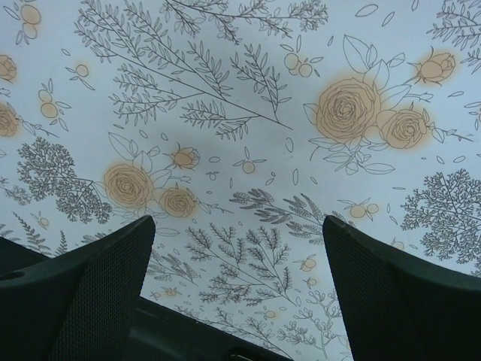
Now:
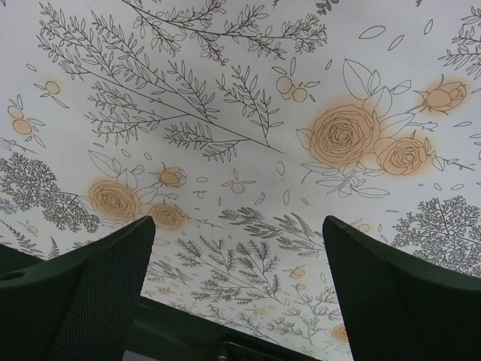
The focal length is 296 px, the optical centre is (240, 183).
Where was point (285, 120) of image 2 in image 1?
[293, 96]
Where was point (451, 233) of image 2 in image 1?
[459, 211]
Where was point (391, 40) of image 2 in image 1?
[384, 17]
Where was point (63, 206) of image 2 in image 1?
[77, 194]
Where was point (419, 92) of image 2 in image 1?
[413, 64]
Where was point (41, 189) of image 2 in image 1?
[58, 176]
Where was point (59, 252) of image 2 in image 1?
[67, 248]
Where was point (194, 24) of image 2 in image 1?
[212, 8]
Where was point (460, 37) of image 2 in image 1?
[443, 12]
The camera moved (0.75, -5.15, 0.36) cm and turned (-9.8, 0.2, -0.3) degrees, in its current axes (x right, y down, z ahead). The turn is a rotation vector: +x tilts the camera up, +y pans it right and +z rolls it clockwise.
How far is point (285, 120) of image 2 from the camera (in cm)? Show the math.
Match in image 1: (293, 96)
Lens distortion: small
With the camera's turn undone = (293, 96) rotated by (9.8, -0.2, 0.3) degrees = (296, 38)
Shift in y = 38 - 120 = -82 px
Pixels from centre = 38 - 183 = -145 px
Depth = (focal length * move down - pixels from centre * move ahead) / shift = (296 * (-5.15) - (-145) * 0.36) / (-82) = (-1524.4 - (-52.2)) / (-82) = -1472.2 / (-82) = 18.0 cm
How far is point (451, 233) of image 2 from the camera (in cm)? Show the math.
Match in image 1: (459, 211)
Lens distortion: small
With the camera's turn undone = (459, 211) rotated by (9.8, -0.2, 0.3) degrees = (457, 161)
Shift in y = 161 - 233 = -72 px
Pixels from centre = 161 - 183 = -22 px
Depth = (focal length * move down - pixels from centre * move ahead) / shift = (296 * (-5.15) - (-22) * 0.36) / (-72) = (-1524.4 - (-7.92)) / (-72) = -1516.48 / (-72) = 21.1 cm
